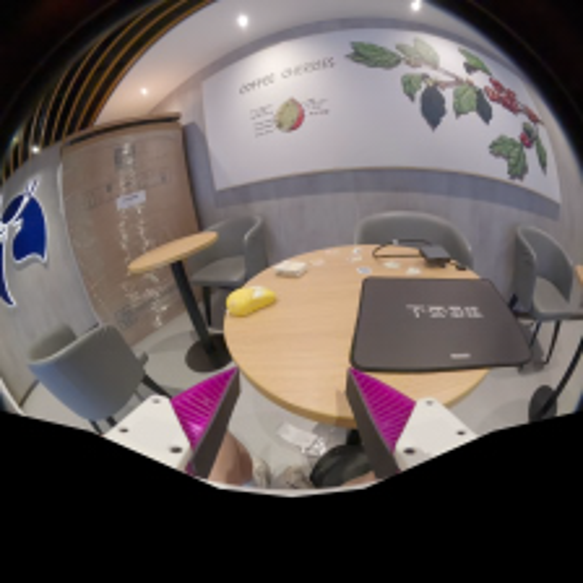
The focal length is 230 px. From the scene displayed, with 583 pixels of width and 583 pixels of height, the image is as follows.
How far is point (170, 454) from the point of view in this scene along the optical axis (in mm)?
54

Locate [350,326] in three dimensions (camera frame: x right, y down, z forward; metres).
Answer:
(0.086, 0.053, 0.328)

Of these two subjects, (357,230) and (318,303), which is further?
(357,230)

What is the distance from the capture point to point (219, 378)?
128 mm

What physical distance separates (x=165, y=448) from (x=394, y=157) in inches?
59.72

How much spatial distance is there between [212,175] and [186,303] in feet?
4.05

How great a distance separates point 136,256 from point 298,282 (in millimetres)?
1709

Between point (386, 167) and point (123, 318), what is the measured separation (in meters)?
2.28

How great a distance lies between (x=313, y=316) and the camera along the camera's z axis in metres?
0.37

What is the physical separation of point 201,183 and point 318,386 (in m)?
2.19

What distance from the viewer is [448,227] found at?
95.3 centimetres

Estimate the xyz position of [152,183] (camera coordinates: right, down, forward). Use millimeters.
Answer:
(-1190, -913, 1506)

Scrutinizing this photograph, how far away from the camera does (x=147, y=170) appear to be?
141.5cm

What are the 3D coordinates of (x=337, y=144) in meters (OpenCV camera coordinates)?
(0.289, -0.936, 1.220)

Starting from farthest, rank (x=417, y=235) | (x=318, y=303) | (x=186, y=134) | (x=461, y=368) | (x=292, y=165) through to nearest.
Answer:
(x=186, y=134) > (x=292, y=165) > (x=417, y=235) > (x=318, y=303) > (x=461, y=368)

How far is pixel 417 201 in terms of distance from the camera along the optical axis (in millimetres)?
1204

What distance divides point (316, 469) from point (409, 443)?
0.75 metres

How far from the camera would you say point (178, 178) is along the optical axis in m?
1.73

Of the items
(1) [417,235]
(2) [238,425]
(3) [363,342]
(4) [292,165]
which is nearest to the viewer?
(3) [363,342]

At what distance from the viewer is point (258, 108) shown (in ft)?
4.12

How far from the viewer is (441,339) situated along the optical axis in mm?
255

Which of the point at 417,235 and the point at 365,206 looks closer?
the point at 417,235

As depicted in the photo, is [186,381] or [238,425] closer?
[238,425]
